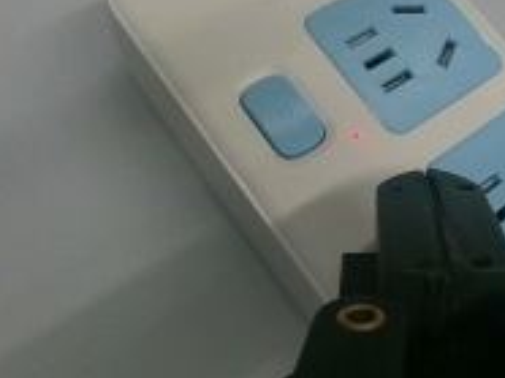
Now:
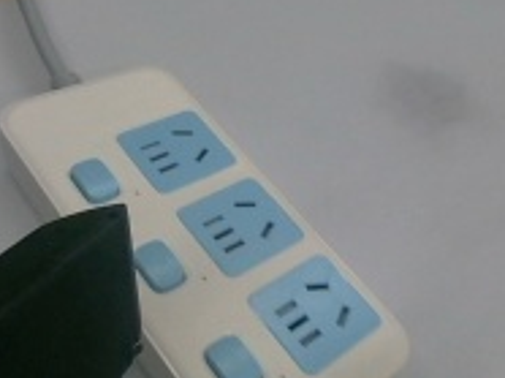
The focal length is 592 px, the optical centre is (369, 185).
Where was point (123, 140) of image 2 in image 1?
[316, 28]
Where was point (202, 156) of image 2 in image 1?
[447, 56]
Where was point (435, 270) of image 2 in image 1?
out of view
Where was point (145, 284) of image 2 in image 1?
hidden
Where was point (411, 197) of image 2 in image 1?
out of view
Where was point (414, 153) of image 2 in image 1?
out of view
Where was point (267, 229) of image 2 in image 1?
out of view
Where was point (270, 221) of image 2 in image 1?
out of view
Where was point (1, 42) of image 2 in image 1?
out of view
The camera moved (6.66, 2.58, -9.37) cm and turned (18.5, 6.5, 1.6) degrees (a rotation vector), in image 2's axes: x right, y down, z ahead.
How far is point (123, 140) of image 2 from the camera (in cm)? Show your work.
Same point in image 1: (316, 28)
Lens distortion: small
With the camera's turn undone = (316, 28) rotated by (-18.5, -6.5, -1.6) degrees = (248, 224)
Parallax in x = 248 - 123 = 125 px
Pixels from centre = 248 - 369 = -121 px
Depth = (focal length * move right - pixels from centre * move ahead) / parallax = (592 * 6.66 - (-121) * (-9.37)) / 125 = (3942.72 - 1133.77) / 125 = 2808.95 / 125 = 22.5 cm
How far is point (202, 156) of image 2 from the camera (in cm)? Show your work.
Same point in image 1: (447, 56)
Lens distortion: small
With the camera's turn undone = (447, 56) rotated by (-18.5, -6.5, -1.6) degrees = (377, 249)
Parallax in x = 377 - 202 = 175 px
Pixels from centre = 377 - 369 = 8 px
Depth = (focal length * move right - pixels from centre * move ahead) / parallax = (592 * 6.66 - 8 * (-9.37)) / 175 = (3942.72 - (-74.96)) / 175 = 4017.68 / 175 = 23.0 cm
